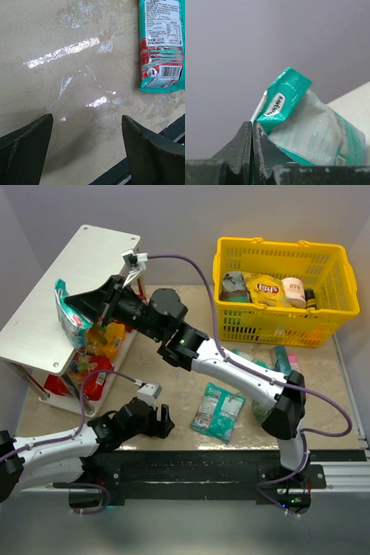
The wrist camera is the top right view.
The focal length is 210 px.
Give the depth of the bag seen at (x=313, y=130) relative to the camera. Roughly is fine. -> 178 millimetres
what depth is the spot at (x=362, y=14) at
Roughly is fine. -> 480 millimetres
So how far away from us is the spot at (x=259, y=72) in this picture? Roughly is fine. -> 507 millimetres
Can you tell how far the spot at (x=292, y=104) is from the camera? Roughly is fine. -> 160 millimetres
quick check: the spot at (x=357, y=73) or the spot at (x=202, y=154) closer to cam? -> the spot at (x=357, y=73)
